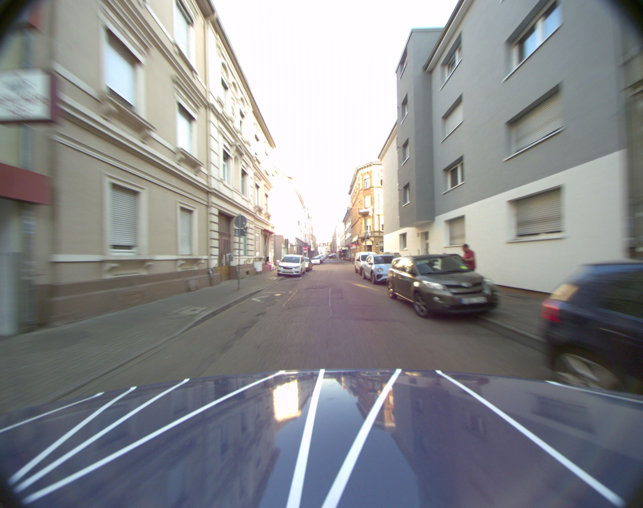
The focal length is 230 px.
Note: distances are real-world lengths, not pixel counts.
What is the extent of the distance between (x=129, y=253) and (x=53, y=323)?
2708mm

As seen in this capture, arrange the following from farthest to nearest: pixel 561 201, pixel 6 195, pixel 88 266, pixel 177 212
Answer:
1. pixel 177 212
2. pixel 561 201
3. pixel 88 266
4. pixel 6 195

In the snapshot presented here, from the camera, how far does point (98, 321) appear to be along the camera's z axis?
5.51m

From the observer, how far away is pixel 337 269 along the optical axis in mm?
25003

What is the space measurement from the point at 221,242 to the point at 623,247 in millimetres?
14404

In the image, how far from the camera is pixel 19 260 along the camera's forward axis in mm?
4187

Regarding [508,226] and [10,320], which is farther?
[508,226]

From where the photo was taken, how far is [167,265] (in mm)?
8211

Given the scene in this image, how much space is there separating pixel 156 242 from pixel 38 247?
312 cm

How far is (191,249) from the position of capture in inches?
387

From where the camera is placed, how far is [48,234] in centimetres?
475

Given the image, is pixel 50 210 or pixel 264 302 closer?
pixel 50 210

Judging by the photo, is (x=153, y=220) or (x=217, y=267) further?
(x=217, y=267)

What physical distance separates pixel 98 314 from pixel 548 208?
12239 millimetres

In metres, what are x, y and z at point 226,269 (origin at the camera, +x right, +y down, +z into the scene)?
(-5.71, 0.75, 13.35)

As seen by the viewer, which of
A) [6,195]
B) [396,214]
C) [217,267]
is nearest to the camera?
[6,195]

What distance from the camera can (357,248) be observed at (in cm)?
4630

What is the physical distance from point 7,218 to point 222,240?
28.7 ft

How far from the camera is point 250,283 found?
13412 mm

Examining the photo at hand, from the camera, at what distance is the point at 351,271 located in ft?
72.1

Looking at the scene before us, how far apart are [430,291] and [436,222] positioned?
27.8 ft

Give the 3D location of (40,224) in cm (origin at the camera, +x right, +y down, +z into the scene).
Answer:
(-579, -65, 464)

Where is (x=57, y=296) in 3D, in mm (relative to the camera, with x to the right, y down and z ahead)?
(-5640, 858, 4810)
